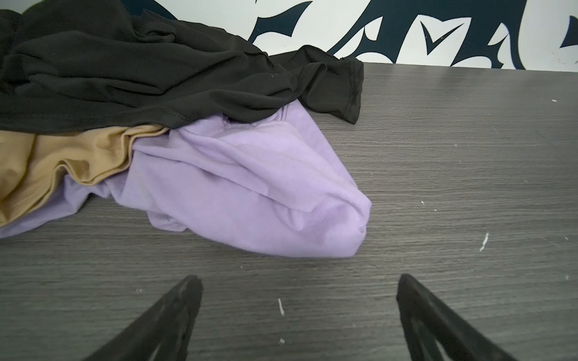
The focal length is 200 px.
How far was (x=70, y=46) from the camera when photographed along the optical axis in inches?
6.40

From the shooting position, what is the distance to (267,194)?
0.161 metres

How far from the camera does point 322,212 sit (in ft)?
0.531

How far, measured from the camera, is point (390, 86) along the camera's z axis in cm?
34.0

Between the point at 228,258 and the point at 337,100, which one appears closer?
the point at 228,258

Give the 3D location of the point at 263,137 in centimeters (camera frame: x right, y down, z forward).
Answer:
(-3.0, -3.1, 18.6)

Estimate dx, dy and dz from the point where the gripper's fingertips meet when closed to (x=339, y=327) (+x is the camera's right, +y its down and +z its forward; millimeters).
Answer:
(30, 48, 44)

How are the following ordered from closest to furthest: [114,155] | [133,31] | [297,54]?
[114,155] → [133,31] → [297,54]

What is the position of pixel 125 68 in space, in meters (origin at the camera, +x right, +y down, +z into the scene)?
(-0.147, -0.083, 0.173)

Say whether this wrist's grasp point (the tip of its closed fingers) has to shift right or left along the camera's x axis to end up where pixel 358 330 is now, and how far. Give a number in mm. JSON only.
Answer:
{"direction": "right", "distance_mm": 43}

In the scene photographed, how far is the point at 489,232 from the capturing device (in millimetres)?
188

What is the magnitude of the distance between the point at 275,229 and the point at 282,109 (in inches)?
6.13

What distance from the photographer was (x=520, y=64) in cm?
44.0

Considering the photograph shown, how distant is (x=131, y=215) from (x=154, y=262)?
0.051m

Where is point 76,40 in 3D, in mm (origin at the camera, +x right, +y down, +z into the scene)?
(-178, -100, 163)

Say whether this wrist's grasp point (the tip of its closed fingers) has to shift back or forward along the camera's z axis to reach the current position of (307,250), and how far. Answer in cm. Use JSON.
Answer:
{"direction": "forward", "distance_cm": 5.5}

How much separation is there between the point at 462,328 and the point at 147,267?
18.9cm

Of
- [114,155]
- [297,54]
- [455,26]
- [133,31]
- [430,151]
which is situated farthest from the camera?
[455,26]

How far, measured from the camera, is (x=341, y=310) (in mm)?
144

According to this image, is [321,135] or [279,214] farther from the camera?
[321,135]

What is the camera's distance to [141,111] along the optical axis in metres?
0.168

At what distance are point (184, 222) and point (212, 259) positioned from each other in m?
0.036

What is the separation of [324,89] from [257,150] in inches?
6.29

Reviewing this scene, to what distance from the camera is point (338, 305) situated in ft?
0.478

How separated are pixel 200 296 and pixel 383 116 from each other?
287 mm

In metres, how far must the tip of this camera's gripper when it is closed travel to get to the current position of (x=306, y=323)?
0.064

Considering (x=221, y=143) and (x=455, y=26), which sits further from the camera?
(x=455, y=26)
